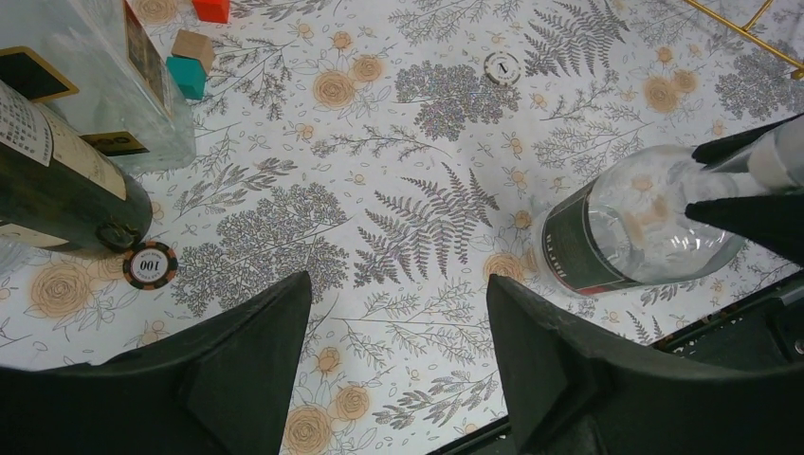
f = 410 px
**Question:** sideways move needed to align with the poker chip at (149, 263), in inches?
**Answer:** 8.0 inches left

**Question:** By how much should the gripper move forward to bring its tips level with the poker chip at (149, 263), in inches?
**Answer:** ~4.3 inches

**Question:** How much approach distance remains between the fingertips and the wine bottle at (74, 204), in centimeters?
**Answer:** ~8.5 centimeters

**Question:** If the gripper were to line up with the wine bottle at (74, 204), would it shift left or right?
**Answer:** Left

